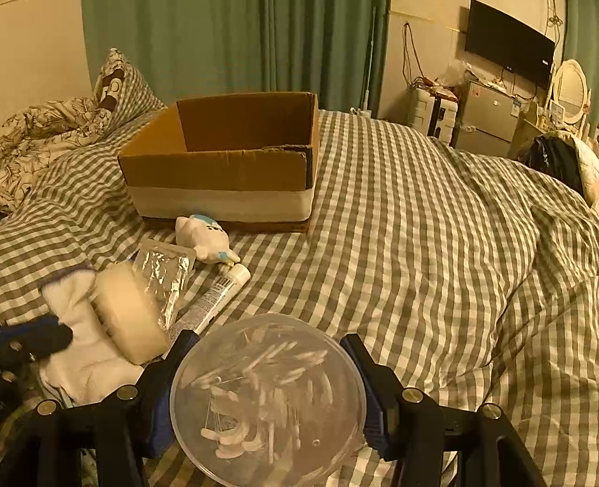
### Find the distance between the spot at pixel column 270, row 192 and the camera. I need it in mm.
292 millimeters

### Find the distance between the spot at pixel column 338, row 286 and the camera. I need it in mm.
265 millimeters

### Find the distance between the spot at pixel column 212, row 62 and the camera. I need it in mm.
1336 millimeters

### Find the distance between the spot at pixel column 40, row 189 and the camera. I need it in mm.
317 millimeters

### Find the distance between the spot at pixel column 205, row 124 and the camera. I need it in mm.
419 millimeters

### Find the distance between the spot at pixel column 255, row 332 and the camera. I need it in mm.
96 millimeters

